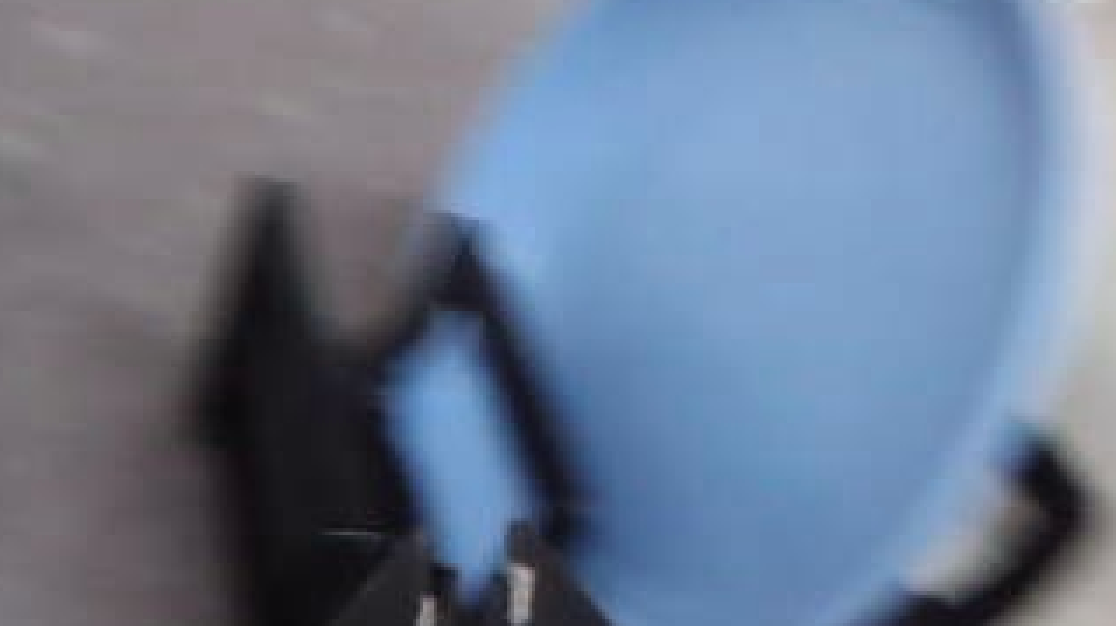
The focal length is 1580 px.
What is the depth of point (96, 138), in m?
0.523
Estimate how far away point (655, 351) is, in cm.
41.2
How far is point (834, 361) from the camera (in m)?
0.365
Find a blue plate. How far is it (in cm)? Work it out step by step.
Location: (792, 271)
Edges: (575, 460), (1054, 4)
Apparent size = sqrt((1054 - 575)**2 + (460 - 4)**2) = 661 px
Physical size ~ 16.1 cm
Distance from the camera = focal length * physical size / apparent size = 1580 * 16.1 / 661 = 38.5 cm
